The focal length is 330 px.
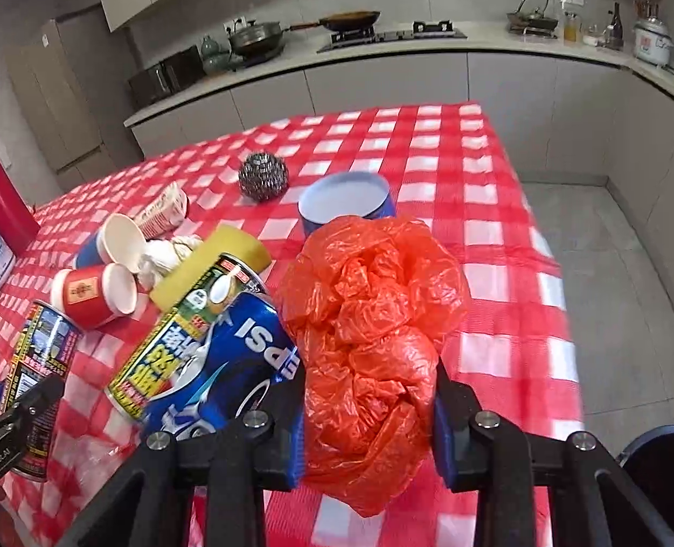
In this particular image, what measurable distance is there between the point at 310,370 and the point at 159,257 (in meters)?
0.229

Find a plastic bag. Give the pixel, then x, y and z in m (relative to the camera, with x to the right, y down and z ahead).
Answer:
[373,330], at (0.010, 0.017, 0.095)

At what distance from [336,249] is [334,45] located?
1.686 metres

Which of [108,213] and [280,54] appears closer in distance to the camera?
[108,213]

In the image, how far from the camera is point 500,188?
0.911 ft

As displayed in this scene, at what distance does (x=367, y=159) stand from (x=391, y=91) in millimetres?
1247

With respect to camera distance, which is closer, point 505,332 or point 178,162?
point 505,332

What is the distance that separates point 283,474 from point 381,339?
0.159 ft

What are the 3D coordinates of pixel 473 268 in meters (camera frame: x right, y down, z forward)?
(0.098, -0.004, 0.223)

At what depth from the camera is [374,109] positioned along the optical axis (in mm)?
480

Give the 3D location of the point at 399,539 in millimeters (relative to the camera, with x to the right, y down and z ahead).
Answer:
(27, 130, 121)

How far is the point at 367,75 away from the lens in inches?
52.06

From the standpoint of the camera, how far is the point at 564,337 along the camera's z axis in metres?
0.172

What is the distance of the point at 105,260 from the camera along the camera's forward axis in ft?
0.910

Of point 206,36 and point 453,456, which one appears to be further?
point 206,36

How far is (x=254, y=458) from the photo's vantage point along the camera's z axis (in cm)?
6.5

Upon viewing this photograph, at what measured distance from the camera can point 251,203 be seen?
35.6 cm

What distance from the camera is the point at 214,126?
167.0 centimetres
